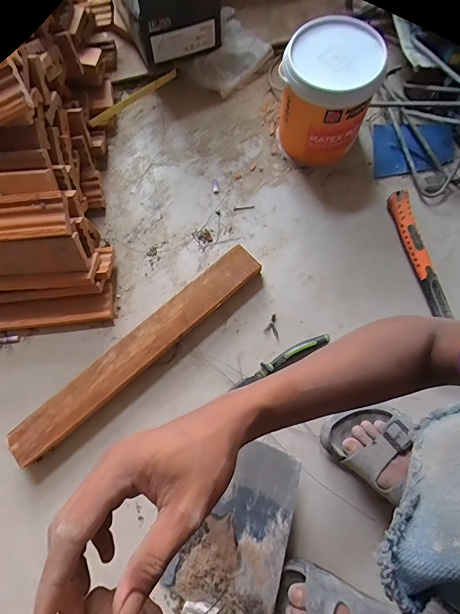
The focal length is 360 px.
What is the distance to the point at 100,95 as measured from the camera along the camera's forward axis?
687mm

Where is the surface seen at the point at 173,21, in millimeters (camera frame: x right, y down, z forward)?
(-101, -510, 641)

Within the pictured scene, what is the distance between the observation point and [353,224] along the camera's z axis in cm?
65.6

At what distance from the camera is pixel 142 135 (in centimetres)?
71.7

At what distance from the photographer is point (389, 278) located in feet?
2.028

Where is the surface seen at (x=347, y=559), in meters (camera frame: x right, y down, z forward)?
(0.170, 0.365, 0.518)

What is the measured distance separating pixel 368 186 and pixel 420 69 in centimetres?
22.1

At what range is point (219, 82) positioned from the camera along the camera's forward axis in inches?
28.13

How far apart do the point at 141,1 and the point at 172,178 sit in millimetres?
280

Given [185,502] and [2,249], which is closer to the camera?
[185,502]

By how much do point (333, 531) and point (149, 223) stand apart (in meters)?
0.588

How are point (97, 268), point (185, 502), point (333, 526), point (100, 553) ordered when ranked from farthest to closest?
point (97, 268) > point (333, 526) > point (100, 553) > point (185, 502)

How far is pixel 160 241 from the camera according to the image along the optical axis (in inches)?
25.85

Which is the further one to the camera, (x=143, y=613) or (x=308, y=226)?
(x=308, y=226)

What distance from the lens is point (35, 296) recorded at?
59.7 cm

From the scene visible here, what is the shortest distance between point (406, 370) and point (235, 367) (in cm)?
29.1

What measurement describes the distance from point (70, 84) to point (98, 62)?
0.068 m

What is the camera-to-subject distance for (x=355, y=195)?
66.1 cm

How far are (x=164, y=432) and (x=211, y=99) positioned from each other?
69.1 cm

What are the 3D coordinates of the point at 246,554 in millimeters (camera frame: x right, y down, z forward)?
(22, 344, 498)

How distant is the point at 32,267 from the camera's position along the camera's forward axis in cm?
56.5

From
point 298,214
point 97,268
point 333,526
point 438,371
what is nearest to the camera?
point 438,371

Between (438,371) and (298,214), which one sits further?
(298,214)
